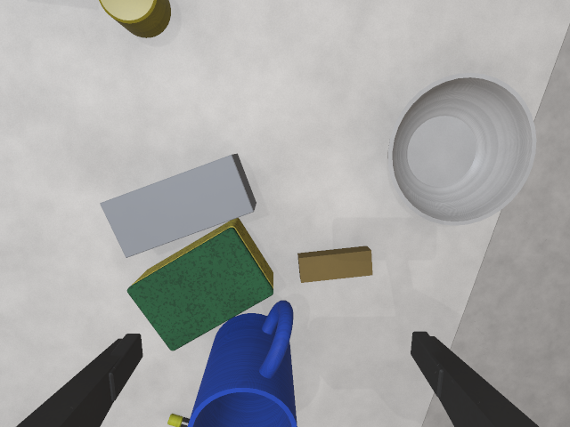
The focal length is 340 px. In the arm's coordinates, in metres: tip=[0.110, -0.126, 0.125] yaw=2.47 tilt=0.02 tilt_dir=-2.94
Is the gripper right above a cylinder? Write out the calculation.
Cylinder: pixel (140, 15)
Going straight down, the gripper lands at: (275, 234)
Offset right in the image ≈ -0.084 m
Offset up in the image ≈ 0.151 m
Image right, in the arm's axes = (cos(yaw), sin(yaw)) = (cos(2.47), sin(2.47)) = (-0.783, 0.622)
Image up, in the arm's axes = (-sin(yaw), cos(yaw)) = (-0.622, -0.783)
Move = offset right · image right + offset up · image up = -0.084 · (-0.783, 0.622) + 0.151 · (-0.622, -0.783) = (-0.028, -0.170) m
Goal = tip + move = (0.110, -0.126) + (-0.028, -0.170) = (0.082, -0.296) m
Length of the move = √((-0.028)² + (-0.170)²) = 0.172 m
Lined up (within 0.02 m)? 0.172 ≥ 0.02, so no
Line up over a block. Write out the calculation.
Block: pixel (335, 264)
Going straight down, the gripper lands at: (275, 234)
Offset right in the image ≈ 0.047 m
Offset up in the image ≈ -0.021 m
Image right, in the arm's axes = (cos(yaw), sin(yaw)) = (cos(2.47), sin(2.47)) = (-0.783, 0.622)
Image up, in the arm's axes = (-sin(yaw), cos(yaw)) = (-0.622, -0.783)
Move = offset right · image right + offset up · image up = 0.047 · (-0.783, 0.622) + (-0.021) · (-0.622, -0.783) = (-0.024, 0.046) m
Goal = tip + move = (0.110, -0.126) + (-0.024, 0.046) = (0.086, -0.080) m
Length of the move = √((-0.024)² + 0.046²) = 0.052 m
Lined up to begin with (within 0.02 m)? 0.052 ≥ 0.02, so no
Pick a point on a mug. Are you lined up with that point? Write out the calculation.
Mug: pixel (248, 374)
Going straight down, the gripper lands at: (275, 234)
Offset right in the image ≈ -0.017 m
Offset up in the image ≈ -0.069 m
Image right, in the arm's axes = (cos(yaw), sin(yaw)) = (cos(2.47), sin(2.47)) = (-0.783, 0.622)
Image up, in the arm's axes = (-sin(yaw), cos(yaw)) = (-0.622, -0.783)
Move = offset right · image right + offset up · image up = -0.017 · (-0.783, 0.622) + (-0.069) · (-0.622, -0.783) = (0.056, 0.043) m
Goal = tip + move = (0.110, -0.126) + (0.056, 0.043) = (0.166, -0.083) m
Length of the move = √(0.056² + 0.043²) = 0.071 m
Lined up (within 0.02 m)? 0.071 ≥ 0.02, so no
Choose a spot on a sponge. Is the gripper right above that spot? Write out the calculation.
Sponge: pixel (203, 285)
Going straight down, the gripper lands at: (275, 234)
Offset right in the image ≈ -0.051 m
Offset up in the image ≈ -0.025 m
Image right, in the arm's axes = (cos(yaw), sin(yaw)) = (cos(2.47), sin(2.47)) = (-0.783, 0.622)
Image up, in the arm's axes = (-sin(yaw), cos(yaw)) = (-0.622, -0.783)
Move = offset right · image right + offset up · image up = -0.051 · (-0.783, 0.622) + (-0.025) · (-0.622, -0.783) = (0.055, -0.012) m
Goal = tip + move = (0.110, -0.126) + (0.055, -0.012) = (0.165, -0.138) m
Length of the move = √(0.055² + (-0.012)²) = 0.056 m
Lined up (within 0.02 m)? 0.056 ≥ 0.02, so no
